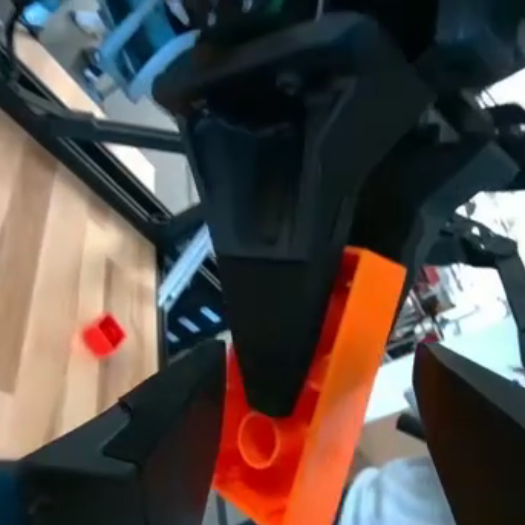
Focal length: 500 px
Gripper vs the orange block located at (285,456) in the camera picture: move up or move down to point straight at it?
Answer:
Down.
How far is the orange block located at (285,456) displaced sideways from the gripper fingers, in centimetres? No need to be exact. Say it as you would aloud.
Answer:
Left by one centimetre.
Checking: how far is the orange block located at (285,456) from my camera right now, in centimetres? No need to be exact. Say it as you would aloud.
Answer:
Eleven centimetres.
